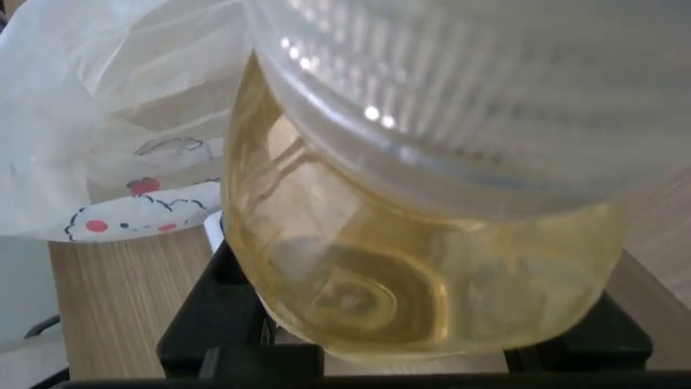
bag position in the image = (107, 130)
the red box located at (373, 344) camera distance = Not in view
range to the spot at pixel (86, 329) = 25.8 cm
